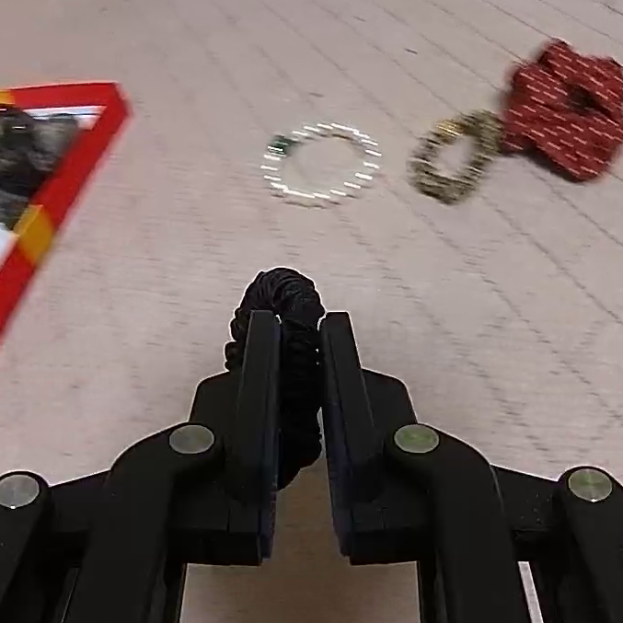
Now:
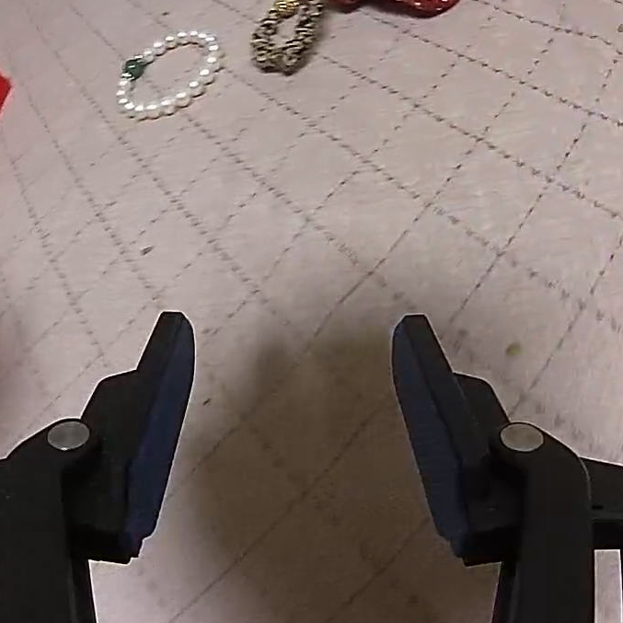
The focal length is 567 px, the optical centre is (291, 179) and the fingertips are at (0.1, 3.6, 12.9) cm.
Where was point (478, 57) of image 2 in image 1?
[616, 236]
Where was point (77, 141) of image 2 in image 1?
[211, 202]
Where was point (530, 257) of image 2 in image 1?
out of view
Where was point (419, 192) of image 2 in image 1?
[557, 348]
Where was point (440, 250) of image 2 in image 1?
[570, 405]
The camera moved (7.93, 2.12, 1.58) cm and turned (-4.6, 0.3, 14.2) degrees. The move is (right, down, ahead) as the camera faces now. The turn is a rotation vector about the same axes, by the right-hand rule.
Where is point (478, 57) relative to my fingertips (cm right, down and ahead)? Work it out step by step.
In image 1: (616, 236)
Lens distortion: too large to triangulate
Depth ~ 23.4 cm
Right of the camera ~ 8.1 cm
Down from the camera ~ -5.3 cm
Offset = (right, down, depth) - fingertips = (8.1, -5.3, 23.4) - (0.1, 3.6, 12.9) = (8.0, -8.9, 10.5) cm
Between the fingers? no
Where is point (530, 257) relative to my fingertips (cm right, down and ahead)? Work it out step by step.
In image 1: out of view, so can't triangulate
Depth ~ 17.4 cm
Right of the camera ~ 7.9 cm
Down from the camera ~ 2.6 cm
Offset = (right, down, depth) - fingertips = (7.9, 2.6, 17.4) - (0.1, 3.6, 12.9) = (7.8, -1.0, 4.5) cm
Between the fingers? no
